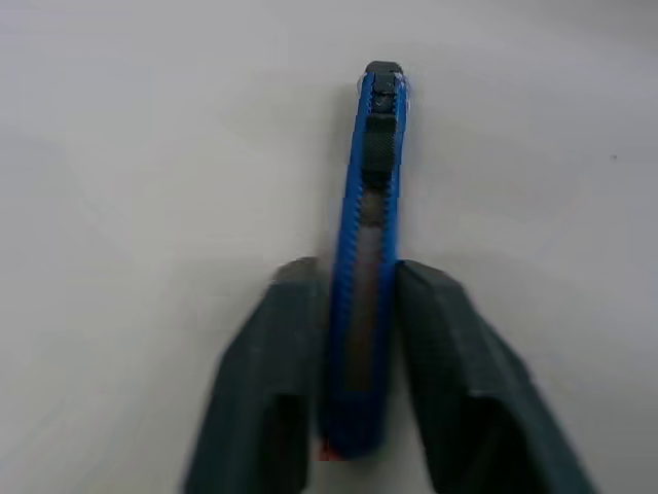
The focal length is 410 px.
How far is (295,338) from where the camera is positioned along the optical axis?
0.216ft

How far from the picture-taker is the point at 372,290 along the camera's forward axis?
0.296 ft

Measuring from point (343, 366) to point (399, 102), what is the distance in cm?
6.9

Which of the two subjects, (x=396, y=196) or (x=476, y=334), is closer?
(x=476, y=334)

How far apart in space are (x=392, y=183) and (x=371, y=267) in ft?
0.07

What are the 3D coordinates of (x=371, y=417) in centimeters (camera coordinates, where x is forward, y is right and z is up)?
(8.3, 0.9, -3.5)

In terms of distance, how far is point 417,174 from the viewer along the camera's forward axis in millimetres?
113

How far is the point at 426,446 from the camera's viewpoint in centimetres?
7.1

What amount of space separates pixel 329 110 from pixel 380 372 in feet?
0.26

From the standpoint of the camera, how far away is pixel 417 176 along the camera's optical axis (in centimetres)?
11.3

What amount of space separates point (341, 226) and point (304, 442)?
0.05m

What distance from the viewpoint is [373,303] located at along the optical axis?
8.9 cm

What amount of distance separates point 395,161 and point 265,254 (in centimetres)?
4.0

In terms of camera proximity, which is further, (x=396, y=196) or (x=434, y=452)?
(x=396, y=196)

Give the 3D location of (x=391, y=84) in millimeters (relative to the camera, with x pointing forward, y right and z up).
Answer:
(109, 17, 44)

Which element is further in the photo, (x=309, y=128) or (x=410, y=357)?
(x=309, y=128)

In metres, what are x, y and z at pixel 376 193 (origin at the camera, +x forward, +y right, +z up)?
(0.099, 0.012, 0.013)

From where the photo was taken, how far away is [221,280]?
0.10m

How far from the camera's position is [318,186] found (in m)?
0.11

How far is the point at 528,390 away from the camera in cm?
6.1
